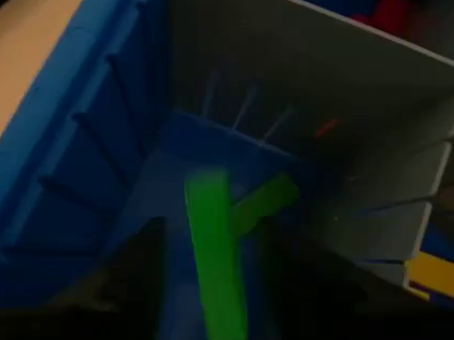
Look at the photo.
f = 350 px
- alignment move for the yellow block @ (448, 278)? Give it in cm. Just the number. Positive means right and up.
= [23.0, -14.0]
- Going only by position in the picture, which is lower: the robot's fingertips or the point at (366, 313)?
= the point at (366, 313)
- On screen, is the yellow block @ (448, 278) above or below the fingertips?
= below
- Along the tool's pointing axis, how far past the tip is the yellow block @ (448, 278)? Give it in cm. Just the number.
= 16.3
